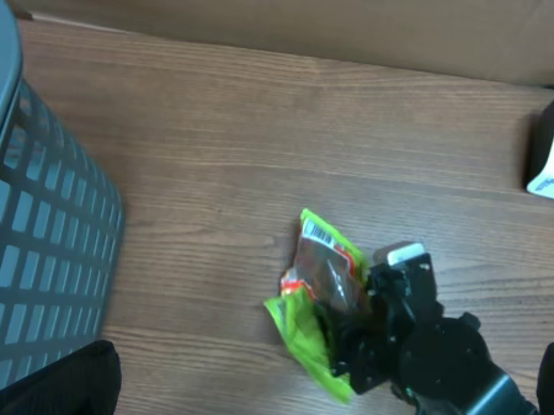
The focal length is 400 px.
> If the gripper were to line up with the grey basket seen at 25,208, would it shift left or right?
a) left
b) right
a)
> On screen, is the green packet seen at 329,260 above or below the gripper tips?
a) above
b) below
a)
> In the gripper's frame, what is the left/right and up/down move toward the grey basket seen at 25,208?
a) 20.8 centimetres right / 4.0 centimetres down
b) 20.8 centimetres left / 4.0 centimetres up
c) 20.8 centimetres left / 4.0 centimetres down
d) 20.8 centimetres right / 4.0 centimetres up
c)
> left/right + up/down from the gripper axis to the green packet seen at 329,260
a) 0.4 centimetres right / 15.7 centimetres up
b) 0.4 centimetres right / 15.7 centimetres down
b)
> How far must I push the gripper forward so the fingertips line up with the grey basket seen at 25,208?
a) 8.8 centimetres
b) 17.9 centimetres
b)
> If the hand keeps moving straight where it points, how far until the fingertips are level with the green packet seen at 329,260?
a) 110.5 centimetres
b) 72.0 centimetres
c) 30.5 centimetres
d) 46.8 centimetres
c)
